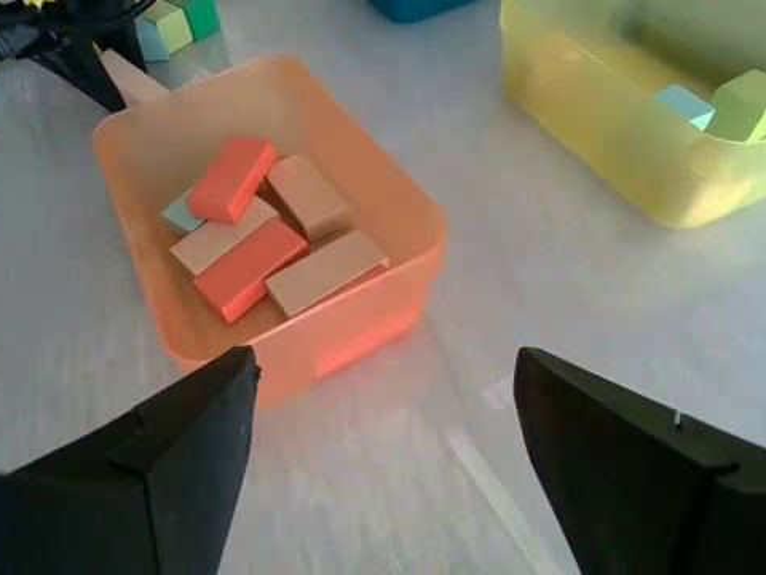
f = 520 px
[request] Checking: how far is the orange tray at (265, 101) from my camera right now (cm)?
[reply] 32.4
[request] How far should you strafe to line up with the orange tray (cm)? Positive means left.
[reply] 5.5
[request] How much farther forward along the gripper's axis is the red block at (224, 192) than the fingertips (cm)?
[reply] 20.1
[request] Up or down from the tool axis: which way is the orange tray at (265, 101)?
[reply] up
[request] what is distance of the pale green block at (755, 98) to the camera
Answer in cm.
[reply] 29.2
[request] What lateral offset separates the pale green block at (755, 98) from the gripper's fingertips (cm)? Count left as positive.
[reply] -22.7
